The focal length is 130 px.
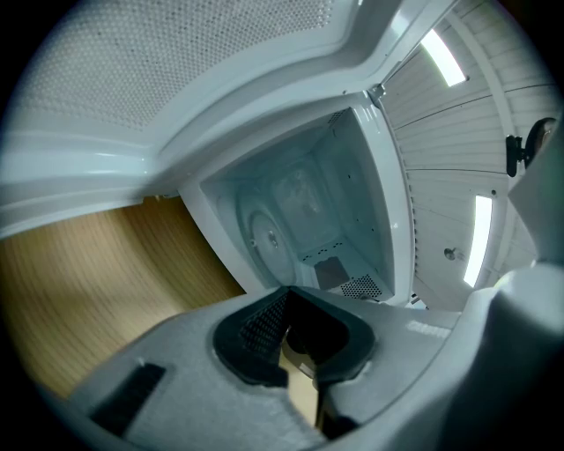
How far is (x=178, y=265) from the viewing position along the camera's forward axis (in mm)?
114

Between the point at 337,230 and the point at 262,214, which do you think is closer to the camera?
the point at 262,214

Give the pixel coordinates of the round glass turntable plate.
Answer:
(267,234)

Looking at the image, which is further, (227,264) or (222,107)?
(227,264)

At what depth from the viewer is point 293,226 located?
16.23 inches

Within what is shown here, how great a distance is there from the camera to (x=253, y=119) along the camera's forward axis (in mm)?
79

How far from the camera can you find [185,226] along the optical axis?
14.0 cm

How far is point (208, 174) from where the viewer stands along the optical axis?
0.120 metres

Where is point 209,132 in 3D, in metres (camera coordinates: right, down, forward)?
(-0.049, -0.059, 0.070)

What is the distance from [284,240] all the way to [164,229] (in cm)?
29.0

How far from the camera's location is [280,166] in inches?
14.05

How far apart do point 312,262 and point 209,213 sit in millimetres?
316

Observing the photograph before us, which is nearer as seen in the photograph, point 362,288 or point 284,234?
point 362,288

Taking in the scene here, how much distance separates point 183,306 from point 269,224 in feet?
0.777

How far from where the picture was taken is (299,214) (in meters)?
0.400

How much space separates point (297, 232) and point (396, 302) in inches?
12.24

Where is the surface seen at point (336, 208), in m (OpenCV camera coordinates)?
(0.148, -0.044, 0.370)

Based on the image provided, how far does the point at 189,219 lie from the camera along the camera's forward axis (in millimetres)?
149
